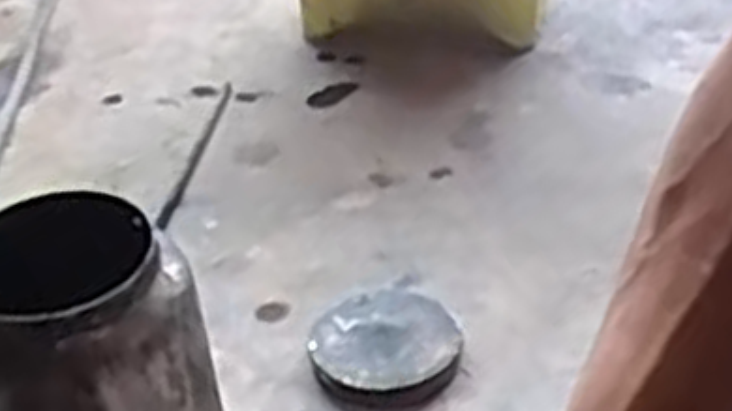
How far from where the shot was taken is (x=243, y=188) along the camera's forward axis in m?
0.800

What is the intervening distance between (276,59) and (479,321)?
31.2cm

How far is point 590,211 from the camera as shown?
75.8 centimetres

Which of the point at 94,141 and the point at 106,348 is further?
the point at 94,141

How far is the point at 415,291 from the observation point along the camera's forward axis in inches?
27.92

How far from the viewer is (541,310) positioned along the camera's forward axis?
69.6 centimetres

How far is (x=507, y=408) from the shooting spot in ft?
2.075

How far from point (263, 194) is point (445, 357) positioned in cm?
19.7

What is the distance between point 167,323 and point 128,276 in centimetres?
2.6

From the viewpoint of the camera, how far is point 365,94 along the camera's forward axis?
885 millimetres

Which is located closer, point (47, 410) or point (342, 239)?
point (47, 410)

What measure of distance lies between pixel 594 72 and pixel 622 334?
0.461 metres

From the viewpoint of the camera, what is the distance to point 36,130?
86.6 centimetres

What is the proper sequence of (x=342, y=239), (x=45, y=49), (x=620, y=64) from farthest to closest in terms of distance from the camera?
(x=45, y=49), (x=620, y=64), (x=342, y=239)

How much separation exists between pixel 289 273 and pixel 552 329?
15.2 cm

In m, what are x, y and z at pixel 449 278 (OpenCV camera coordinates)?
(0.046, 0.040, 0.724)

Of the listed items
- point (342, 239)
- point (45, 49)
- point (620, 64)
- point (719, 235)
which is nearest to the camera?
point (719, 235)

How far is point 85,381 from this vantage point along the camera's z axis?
51.1 cm

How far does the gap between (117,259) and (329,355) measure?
0.531ft

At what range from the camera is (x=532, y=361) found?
65.7 centimetres

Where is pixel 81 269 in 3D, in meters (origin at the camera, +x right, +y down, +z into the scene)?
(-0.108, 0.025, 0.518)

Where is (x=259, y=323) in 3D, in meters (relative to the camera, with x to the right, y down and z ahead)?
(-0.055, 0.062, 0.699)

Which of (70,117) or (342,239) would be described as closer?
(342,239)
